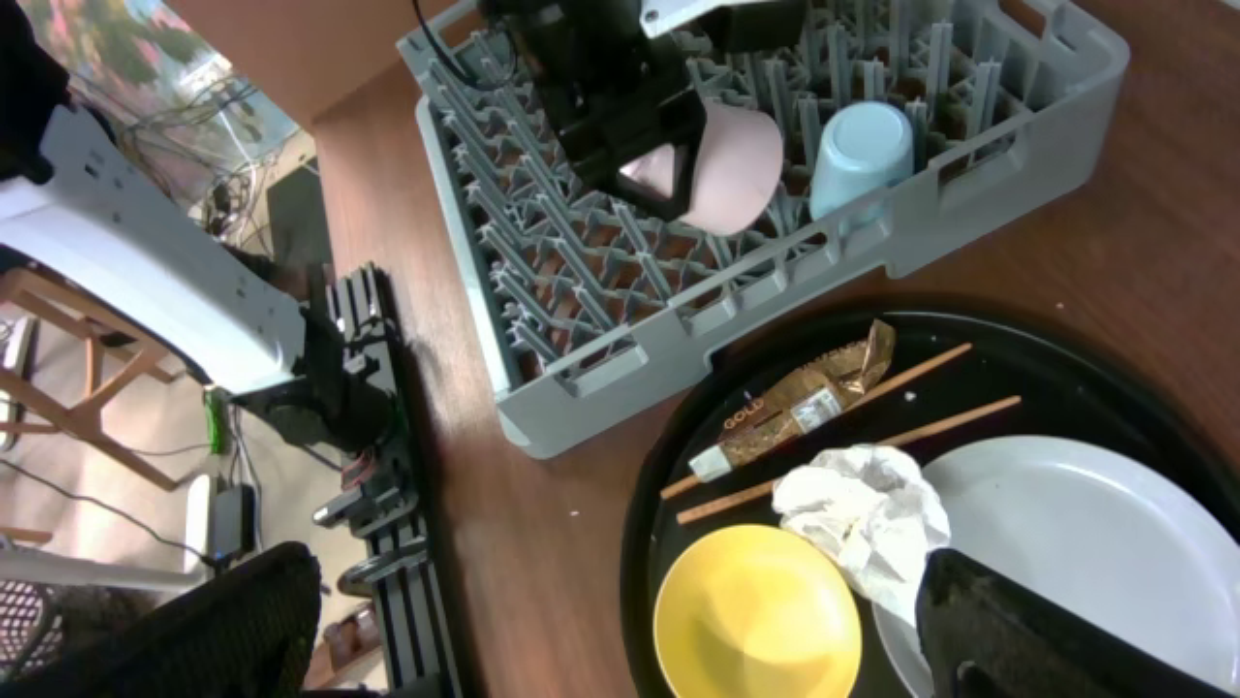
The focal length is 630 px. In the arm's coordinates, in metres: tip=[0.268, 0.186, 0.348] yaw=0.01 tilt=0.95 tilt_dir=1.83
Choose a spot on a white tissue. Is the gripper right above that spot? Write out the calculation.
White tissue: pixel (859, 505)
Going straight down, the gripper lands at: (801, 653)
Gap right in the picture ≈ 0.046 m
Gap up in the picture ≈ 0.078 m
Picture right, in the arm's axes = (cos(yaw), sin(yaw)) = (cos(0.01), sin(0.01)) = (1.000, 0.010)
Picture up, in the arm's axes = (-sin(yaw), cos(yaw)) = (-0.010, 1.000)
Move = gap right · picture right + gap up · picture up = 0.046 · (1.000, 0.010) + 0.078 · (-0.010, 1.000) = (0.045, 0.078) m
New position = tip + move = (0.268, 0.186) + (0.045, 0.078) = (0.313, 0.264) m
Distance to move = √(0.045² + 0.078²) = 0.090 m
Lined up (within 0.02 m)? 0.090 ≥ 0.02, so no
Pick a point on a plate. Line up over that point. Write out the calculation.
Plate: pixel (1070, 516)
Going straight down, the gripper lands at: (801, 653)
Gap right in the picture ≈ 0.164 m
Gap up in the picture ≈ 0.071 m
Picture right, in the arm's axes = (cos(yaw), sin(yaw)) = (cos(0.01), sin(0.01)) = (1.000, 0.010)
Picture up, in the arm's axes = (-sin(yaw), cos(yaw)) = (-0.010, 1.000)
Move = gap right · picture right + gap up · picture up = 0.164 · (1.000, 0.010) + 0.071 · (-0.010, 1.000) = (0.163, 0.073) m
New position = tip + move = (0.268, 0.186) + (0.163, 0.073) = (0.431, 0.259) m
Distance to move = √(0.163² + 0.073²) = 0.179 m
Lined up before moving (within 0.02 m)? 0.179 ≥ 0.02, so no
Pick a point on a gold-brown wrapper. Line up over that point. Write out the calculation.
Gold-brown wrapper: pixel (845, 371)
Going straight down, the gripper lands at: (801, 653)
Gap right in the picture ≈ 0.053 m
Gap up in the picture ≈ 0.178 m
Picture right, in the arm's axes = (cos(yaw), sin(yaw)) = (cos(0.01), sin(0.01)) = (1.000, 0.010)
Picture up, in the arm's axes = (-sin(yaw), cos(yaw)) = (-0.010, 1.000)
Move = gap right · picture right + gap up · picture up = 0.053 · (1.000, 0.010) + 0.178 · (-0.010, 1.000) = (0.051, 0.179) m
New position = tip + move = (0.268, 0.186) + (0.051, 0.179) = (0.319, 0.365) m
Distance to move = √(0.051² + 0.179²) = 0.186 m
Lined up before moving (within 0.02 m)? 0.186 ≥ 0.02, so no
